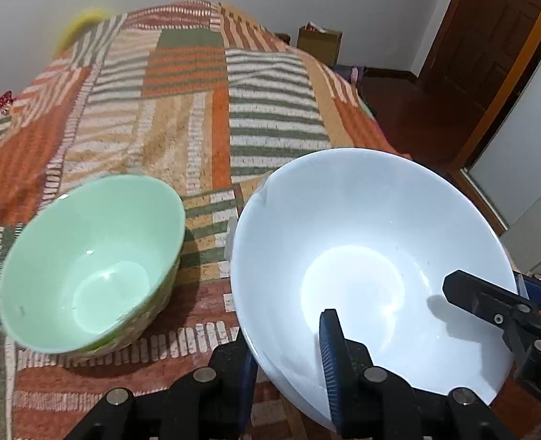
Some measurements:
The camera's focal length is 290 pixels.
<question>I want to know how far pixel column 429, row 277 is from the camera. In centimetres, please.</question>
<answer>15.4cm.</answer>
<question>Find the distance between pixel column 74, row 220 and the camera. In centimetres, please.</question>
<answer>Its depth is about 19.0cm.</answer>
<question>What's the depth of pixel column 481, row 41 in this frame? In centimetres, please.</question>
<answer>The depth is 123.1cm.</answer>
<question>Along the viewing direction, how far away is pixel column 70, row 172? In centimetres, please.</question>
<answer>That's 25.9cm.</answer>
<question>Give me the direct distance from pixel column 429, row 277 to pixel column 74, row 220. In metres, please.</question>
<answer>Best guess: 0.252m.</answer>
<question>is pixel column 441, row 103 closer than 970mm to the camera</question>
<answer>No</answer>
